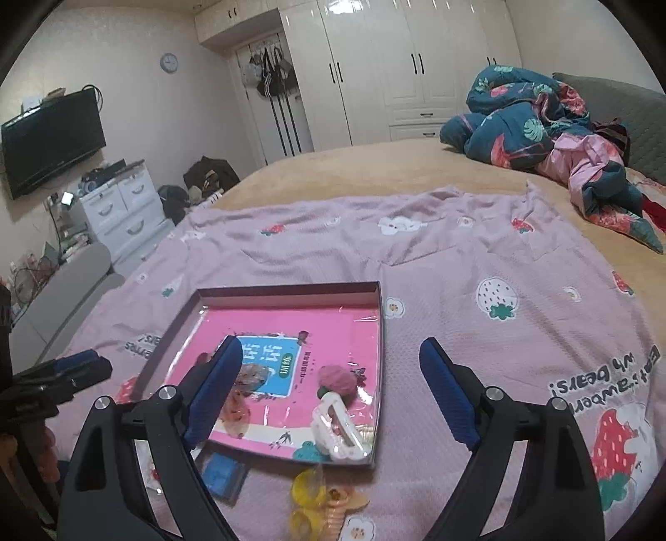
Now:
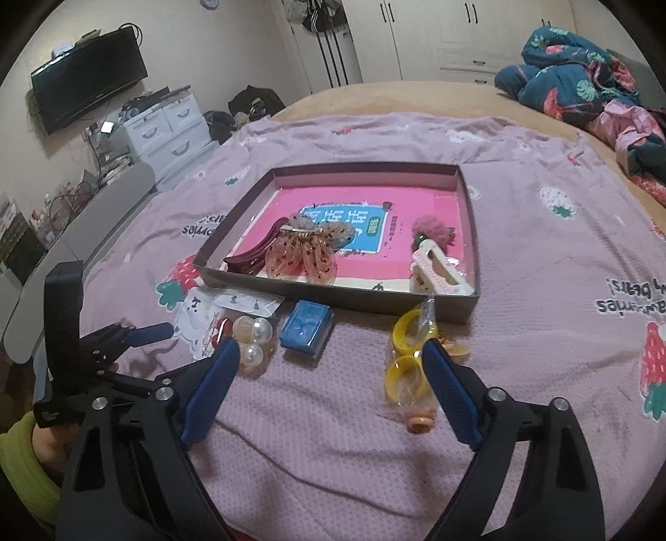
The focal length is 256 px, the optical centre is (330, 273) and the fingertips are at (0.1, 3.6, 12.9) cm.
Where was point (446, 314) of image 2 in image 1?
[345, 469]
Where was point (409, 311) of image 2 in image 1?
[307, 470]
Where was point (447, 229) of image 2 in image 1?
[354, 375]
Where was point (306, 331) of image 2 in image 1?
[219, 482]
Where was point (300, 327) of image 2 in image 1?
[214, 478]
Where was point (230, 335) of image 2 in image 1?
[157, 479]
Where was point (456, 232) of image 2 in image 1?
[367, 370]
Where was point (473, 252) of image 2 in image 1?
[381, 398]
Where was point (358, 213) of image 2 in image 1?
[273, 349]
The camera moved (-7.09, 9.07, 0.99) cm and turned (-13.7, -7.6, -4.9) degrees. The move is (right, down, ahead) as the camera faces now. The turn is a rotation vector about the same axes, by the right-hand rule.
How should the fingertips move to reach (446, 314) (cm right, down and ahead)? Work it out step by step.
Match in image 1: (345, 469)
Lens distortion: too large to triangulate
Depth by eye: about 19.5 cm
Right of the camera: about 9.6 cm
Down from the camera: about 3.4 cm
Offset = (right, down, depth) - fingertips = (9.6, 3.4, 19.5) - (0.1, 3.6, 12.9) = (9.5, -0.2, 6.6) cm
If I closed now, would that point be between the fingertips? no
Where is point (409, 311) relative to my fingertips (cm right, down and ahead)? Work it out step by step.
Match in image 1: (307, 470)
Lens distortion: too large to triangulate
Depth by eye: about 19.4 cm
Right of the camera: about 6.2 cm
Down from the camera: about 3.0 cm
Offset = (right, down, depth) - fingertips = (6.2, 3.0, 19.4) - (0.1, 3.6, 12.9) = (6.1, -0.6, 6.5) cm
If I closed now, would that point be between the fingertips? no
